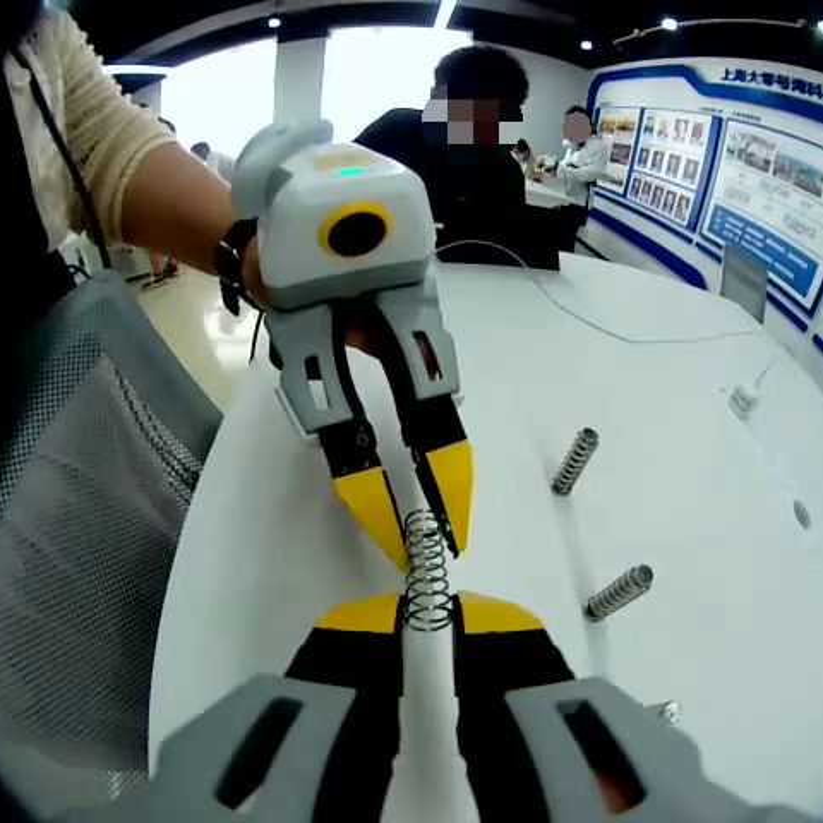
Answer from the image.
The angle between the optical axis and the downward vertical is 47°.
